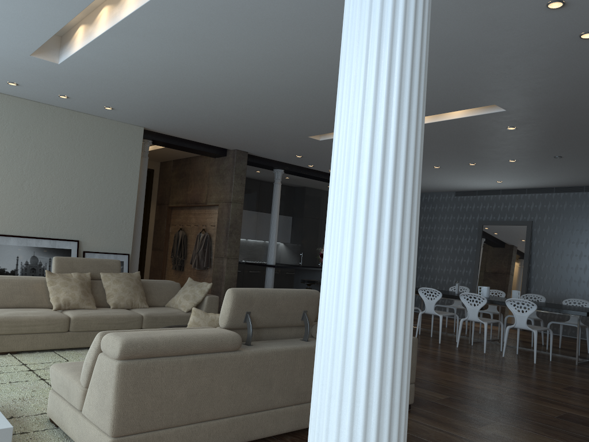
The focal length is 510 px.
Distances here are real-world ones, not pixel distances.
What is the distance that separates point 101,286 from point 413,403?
3.79 m

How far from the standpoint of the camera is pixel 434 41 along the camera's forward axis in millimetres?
4133

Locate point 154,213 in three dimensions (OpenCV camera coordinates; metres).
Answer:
(-3.12, -0.17, 11.34)

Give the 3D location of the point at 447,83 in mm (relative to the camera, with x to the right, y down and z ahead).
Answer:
(1525, -1365, 5076)

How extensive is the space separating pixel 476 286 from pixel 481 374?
5.99m

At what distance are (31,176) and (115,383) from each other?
541 cm

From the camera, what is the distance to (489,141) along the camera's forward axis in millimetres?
7245

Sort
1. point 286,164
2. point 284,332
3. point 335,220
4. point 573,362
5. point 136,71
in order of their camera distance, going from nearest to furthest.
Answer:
point 335,220 < point 284,332 < point 136,71 < point 573,362 < point 286,164

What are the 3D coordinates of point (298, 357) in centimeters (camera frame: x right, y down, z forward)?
(3, 89, 332)

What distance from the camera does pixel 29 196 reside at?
698 cm

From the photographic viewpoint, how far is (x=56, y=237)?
721 cm

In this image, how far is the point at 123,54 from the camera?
500 centimetres

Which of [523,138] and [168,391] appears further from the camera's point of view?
[523,138]

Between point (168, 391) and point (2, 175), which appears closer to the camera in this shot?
point (168, 391)

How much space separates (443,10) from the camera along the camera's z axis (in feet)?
11.9

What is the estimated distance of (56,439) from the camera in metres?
2.92

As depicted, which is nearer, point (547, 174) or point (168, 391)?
point (168, 391)

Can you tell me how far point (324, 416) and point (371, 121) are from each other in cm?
52

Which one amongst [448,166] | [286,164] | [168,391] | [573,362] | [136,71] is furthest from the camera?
[286,164]

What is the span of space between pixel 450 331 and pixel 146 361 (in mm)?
7864

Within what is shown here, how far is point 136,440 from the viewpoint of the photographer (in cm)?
258

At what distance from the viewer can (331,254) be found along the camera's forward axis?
92cm

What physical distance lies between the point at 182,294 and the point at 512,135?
4.80 meters
